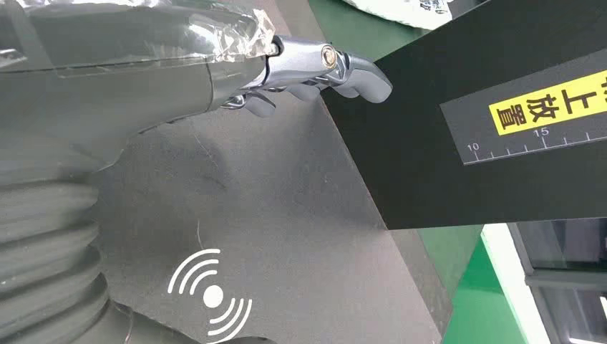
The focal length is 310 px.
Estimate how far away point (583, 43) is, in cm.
13.9
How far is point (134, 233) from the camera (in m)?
0.135
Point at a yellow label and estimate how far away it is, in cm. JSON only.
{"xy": [574, 99], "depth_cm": 15.0}
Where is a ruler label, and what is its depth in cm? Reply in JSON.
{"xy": [540, 112], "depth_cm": 16.0}
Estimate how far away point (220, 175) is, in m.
0.168
